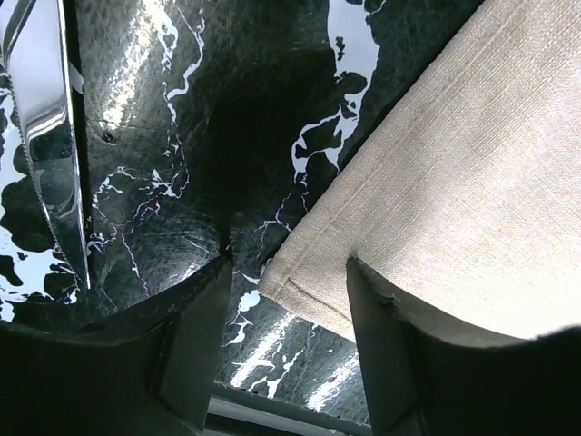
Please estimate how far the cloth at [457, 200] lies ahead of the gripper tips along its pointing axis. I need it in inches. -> around 0.7in
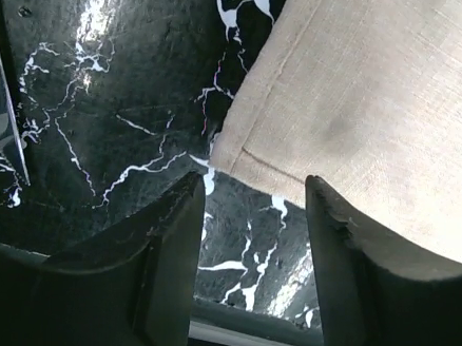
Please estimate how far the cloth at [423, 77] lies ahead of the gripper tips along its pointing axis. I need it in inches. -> around 1.2in
